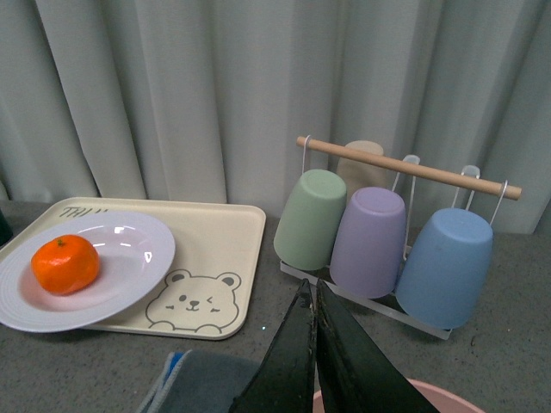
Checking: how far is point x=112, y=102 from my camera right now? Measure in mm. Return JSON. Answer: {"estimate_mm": 518}
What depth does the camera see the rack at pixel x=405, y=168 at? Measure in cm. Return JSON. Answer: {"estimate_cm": 39.4}
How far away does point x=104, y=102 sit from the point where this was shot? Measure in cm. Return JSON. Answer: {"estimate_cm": 51.1}
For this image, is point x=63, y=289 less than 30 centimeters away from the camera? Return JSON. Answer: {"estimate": false}
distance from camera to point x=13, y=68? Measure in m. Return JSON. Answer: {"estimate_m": 0.492}
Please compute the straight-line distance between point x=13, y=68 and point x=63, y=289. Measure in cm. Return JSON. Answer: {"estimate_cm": 33.2}
